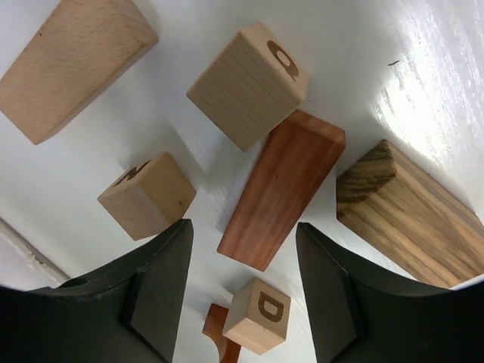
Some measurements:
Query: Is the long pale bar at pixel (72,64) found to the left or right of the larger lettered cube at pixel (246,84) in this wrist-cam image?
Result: Left.
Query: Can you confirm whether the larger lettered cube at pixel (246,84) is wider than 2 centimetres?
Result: Yep.
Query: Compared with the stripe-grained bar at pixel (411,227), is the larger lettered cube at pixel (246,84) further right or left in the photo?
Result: Left.
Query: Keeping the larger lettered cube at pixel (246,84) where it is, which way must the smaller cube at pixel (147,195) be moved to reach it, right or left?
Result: Right.
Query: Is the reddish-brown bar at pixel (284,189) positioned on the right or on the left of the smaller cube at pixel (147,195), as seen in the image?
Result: Right.
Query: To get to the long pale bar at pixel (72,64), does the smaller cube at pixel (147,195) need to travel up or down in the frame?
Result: Up.
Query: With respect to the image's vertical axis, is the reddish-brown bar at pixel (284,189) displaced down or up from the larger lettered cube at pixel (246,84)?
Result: Down.
